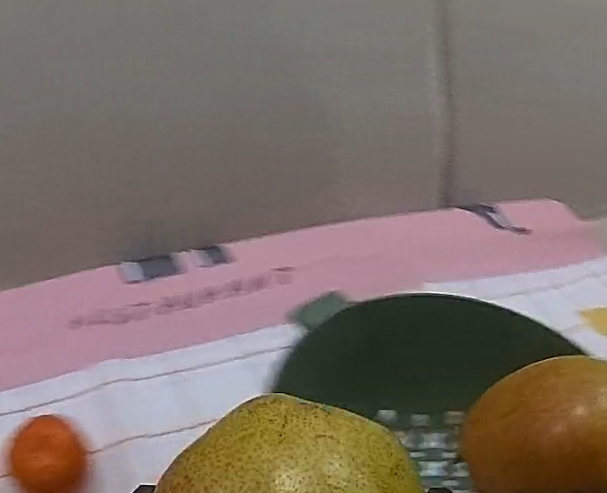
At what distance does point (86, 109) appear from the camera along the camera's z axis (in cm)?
48.8

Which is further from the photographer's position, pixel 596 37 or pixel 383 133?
pixel 596 37

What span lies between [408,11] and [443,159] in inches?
5.69

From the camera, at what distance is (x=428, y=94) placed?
1.978 ft

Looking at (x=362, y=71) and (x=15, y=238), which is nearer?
(x=15, y=238)

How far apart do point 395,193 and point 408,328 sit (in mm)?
273

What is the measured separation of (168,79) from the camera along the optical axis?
20.05 inches

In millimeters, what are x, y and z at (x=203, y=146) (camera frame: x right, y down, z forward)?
(-79, -82, 530)

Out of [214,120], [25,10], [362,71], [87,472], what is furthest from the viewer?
[362,71]

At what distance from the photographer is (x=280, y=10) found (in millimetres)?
538

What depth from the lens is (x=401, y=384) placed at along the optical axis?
0.369 meters

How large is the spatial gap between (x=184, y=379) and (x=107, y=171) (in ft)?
0.620

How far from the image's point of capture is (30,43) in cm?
46.3

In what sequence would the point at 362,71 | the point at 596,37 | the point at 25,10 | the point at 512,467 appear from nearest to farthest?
the point at 512,467 → the point at 25,10 → the point at 362,71 → the point at 596,37

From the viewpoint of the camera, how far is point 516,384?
17.7cm

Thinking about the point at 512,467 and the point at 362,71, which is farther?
the point at 362,71

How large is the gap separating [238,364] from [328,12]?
1.036 ft

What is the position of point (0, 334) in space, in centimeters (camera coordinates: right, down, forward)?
(-21.2, 5.6, 43.0)

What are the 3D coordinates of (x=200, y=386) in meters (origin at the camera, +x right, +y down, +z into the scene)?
(-0.064, 0.085, 0.401)

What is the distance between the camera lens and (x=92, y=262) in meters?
0.512

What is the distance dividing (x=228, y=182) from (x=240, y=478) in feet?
1.457

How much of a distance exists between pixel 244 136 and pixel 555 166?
0.340 metres

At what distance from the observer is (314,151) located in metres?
0.569
